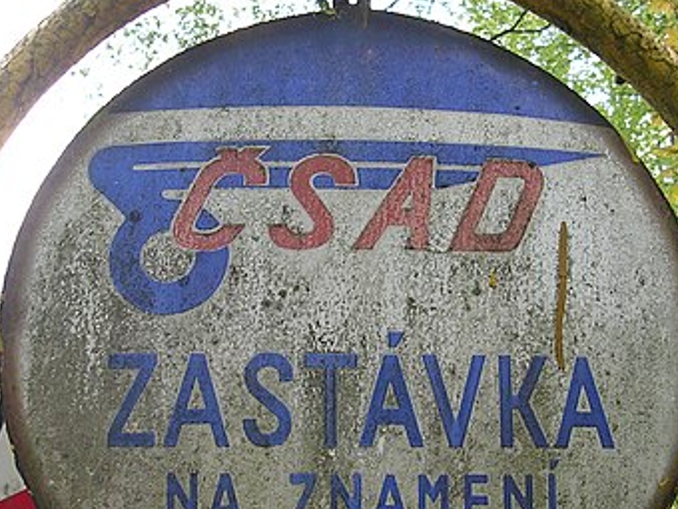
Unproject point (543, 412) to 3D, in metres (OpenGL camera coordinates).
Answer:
(0.20, -0.15, -1.05)

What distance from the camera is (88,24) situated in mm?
1122

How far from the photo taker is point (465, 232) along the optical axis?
1.10m

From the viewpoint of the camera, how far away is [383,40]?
117 centimetres

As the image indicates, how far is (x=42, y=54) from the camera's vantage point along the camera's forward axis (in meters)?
1.11

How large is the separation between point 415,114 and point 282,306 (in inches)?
9.5

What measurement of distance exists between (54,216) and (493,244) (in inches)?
17.0

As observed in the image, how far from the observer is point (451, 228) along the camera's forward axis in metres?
1.10

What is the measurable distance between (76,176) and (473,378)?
439mm

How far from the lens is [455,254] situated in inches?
43.2

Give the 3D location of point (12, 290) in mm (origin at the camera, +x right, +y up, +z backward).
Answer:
(-315, -35, -1080)

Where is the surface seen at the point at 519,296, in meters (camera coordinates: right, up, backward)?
(0.18, -0.04, -1.08)

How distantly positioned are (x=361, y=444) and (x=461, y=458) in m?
0.10

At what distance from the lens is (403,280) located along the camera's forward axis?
1.09 meters

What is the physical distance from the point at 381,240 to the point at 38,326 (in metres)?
0.34

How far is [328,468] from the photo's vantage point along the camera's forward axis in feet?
3.43

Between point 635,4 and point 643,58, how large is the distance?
4685 mm

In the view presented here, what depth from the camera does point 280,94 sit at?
1.15 meters
